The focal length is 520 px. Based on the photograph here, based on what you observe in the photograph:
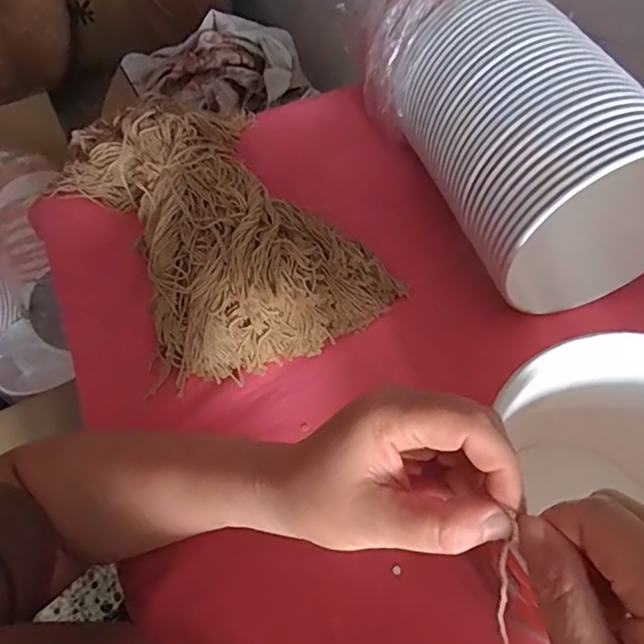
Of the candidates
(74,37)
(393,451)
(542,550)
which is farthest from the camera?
(74,37)

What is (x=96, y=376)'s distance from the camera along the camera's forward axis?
1.516 ft

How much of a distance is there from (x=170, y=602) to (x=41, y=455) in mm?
127

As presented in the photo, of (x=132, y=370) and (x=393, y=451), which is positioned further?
(x=132, y=370)

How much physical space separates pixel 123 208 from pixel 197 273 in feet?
0.513

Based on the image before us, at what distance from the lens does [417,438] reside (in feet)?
0.700

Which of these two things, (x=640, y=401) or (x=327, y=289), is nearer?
(x=640, y=401)

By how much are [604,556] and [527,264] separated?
12.79 inches

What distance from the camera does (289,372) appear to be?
43.8cm

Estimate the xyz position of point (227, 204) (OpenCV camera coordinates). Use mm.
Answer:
(-85, -107, 474)

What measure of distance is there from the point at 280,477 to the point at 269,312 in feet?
0.723

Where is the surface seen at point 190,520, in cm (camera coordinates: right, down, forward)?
(-7.1, 10.7, 28.1)

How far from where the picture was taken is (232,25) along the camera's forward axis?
1.052 meters

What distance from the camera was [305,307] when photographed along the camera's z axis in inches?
17.79

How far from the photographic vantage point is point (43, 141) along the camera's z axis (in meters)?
1.245

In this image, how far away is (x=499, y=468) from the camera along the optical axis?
204 mm

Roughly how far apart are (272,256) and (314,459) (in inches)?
9.20

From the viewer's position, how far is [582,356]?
295mm

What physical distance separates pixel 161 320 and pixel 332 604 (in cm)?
26.0

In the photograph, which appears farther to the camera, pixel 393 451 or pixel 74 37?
pixel 74 37

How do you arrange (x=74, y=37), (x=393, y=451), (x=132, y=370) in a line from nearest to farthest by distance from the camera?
(x=393, y=451) < (x=132, y=370) < (x=74, y=37)

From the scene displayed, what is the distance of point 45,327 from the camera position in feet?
2.379

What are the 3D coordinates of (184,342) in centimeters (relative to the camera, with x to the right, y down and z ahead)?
(-11.5, 1.7, 44.1)
